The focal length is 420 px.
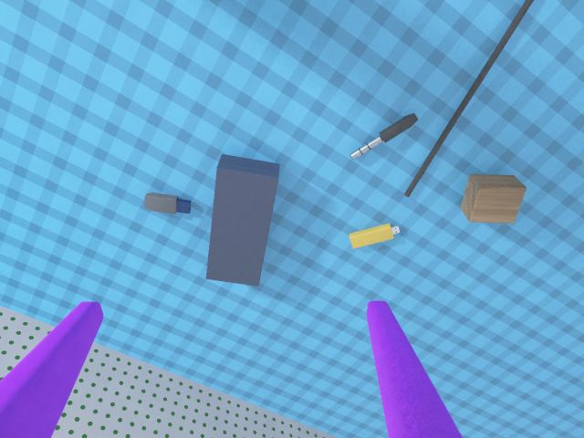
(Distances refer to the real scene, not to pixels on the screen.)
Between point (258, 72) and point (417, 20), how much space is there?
123 mm

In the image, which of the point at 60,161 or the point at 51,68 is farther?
the point at 60,161

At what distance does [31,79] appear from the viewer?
330mm

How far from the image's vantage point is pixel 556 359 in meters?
0.50

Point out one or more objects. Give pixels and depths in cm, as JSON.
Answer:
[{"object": "block", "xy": [241, 219], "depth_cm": 36.3}, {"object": "plug", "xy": [387, 134], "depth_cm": 34.3}]

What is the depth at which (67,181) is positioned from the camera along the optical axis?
37.6 centimetres

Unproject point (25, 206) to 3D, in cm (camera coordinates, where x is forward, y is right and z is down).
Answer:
(39.0, -24.8, -1.1)

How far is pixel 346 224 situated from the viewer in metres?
0.40

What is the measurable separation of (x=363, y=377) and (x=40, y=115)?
1.444ft

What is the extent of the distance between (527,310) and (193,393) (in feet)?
2.04

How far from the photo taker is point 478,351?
491 millimetres

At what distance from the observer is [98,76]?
0.33 m

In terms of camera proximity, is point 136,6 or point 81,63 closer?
point 136,6

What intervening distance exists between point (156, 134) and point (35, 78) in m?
0.10

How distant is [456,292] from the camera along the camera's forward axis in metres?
0.44

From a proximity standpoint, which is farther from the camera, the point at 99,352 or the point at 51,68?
the point at 99,352

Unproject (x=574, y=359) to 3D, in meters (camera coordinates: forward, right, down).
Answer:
(0.498, 0.335, 0.166)

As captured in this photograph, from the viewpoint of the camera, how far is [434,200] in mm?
386
